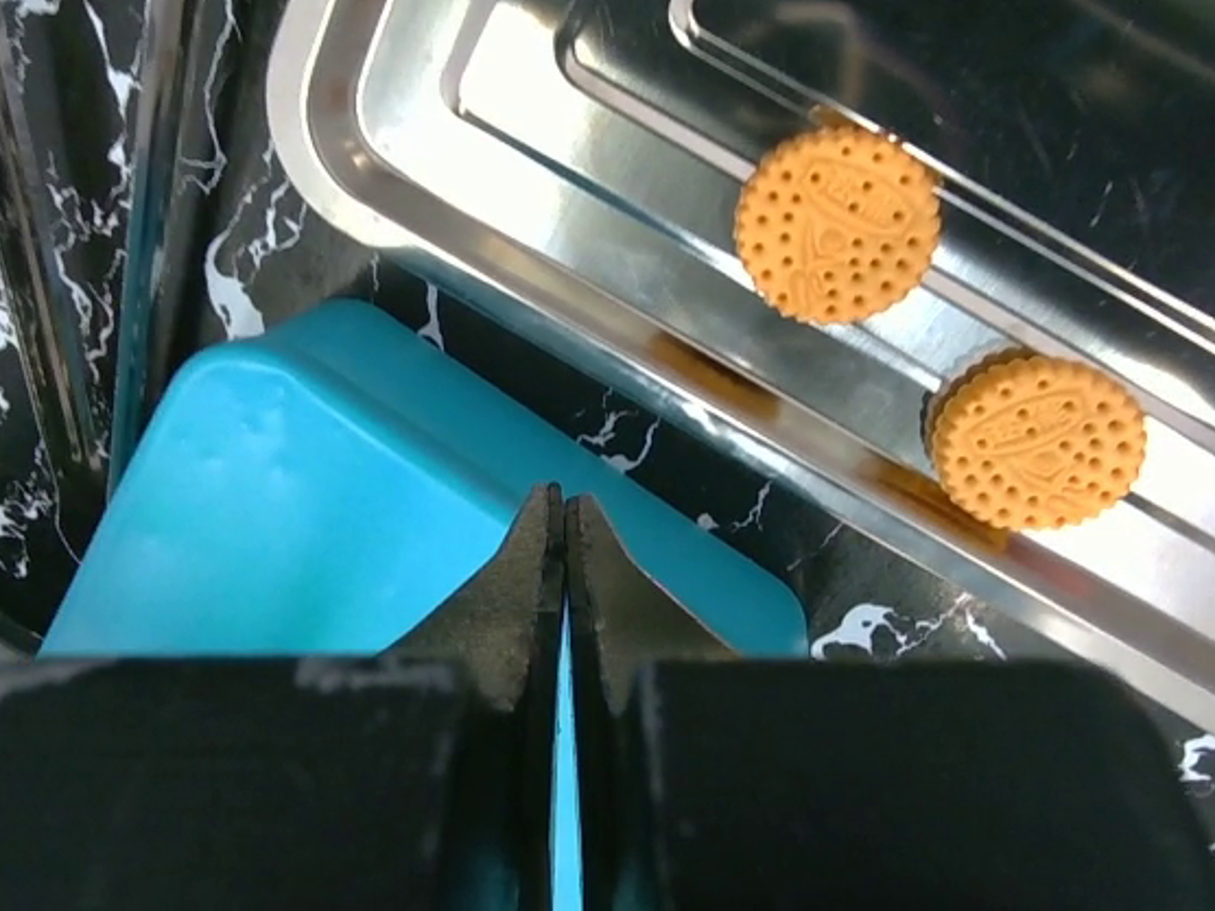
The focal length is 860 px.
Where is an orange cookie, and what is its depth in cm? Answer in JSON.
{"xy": [840, 206], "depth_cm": 20.4}
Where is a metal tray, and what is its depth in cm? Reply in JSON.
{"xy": [538, 68], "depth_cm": 21.9}
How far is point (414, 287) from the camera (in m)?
0.248
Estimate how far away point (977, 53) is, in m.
0.196
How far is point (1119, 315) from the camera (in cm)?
21.0
